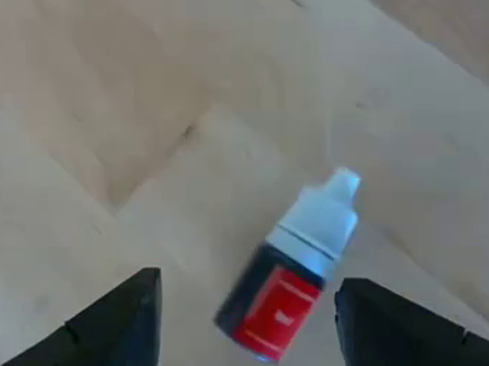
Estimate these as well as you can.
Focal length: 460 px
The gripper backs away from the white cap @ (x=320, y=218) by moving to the left.
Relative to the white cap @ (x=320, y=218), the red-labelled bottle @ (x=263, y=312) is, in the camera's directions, 1.4 centimeters to the left, 2.1 centimeters down and 0.4 centimeters back.
